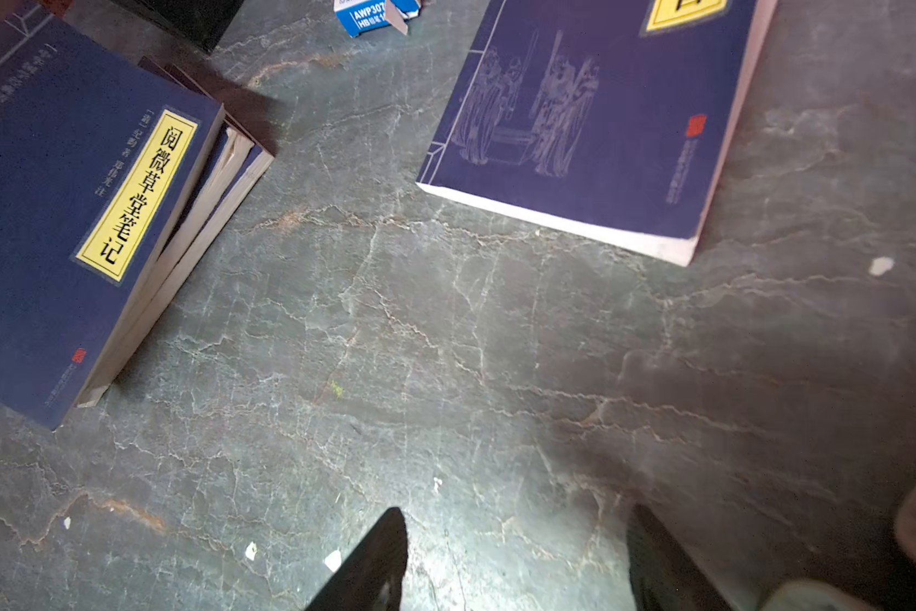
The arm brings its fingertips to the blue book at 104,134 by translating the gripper 254 millimetres to the left, 83 millimetres up and 184 millimetres forward.
